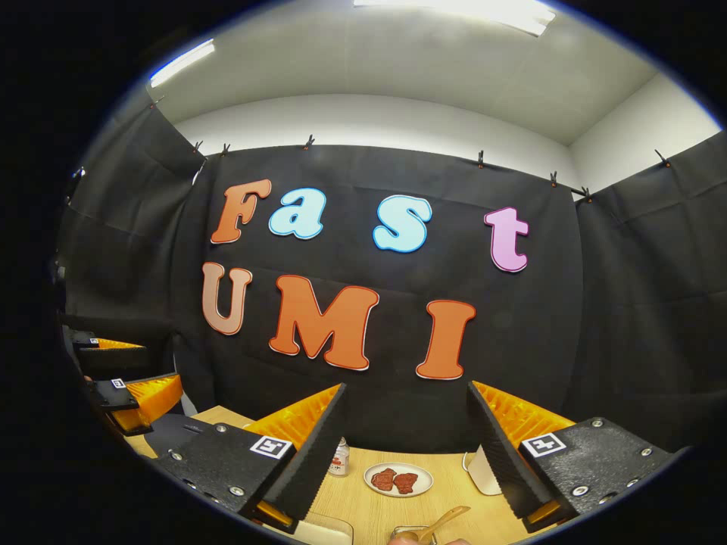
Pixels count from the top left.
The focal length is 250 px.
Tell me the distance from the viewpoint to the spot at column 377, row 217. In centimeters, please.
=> 83.4cm.
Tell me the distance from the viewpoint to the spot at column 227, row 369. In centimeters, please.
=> 77.6cm.
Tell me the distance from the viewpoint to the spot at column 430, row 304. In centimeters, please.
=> 73.4cm.
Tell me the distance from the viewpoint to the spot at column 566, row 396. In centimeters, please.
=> 57.2cm.
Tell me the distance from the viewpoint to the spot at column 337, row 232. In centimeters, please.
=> 83.5cm.
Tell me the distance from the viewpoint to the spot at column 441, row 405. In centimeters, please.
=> 65.8cm.
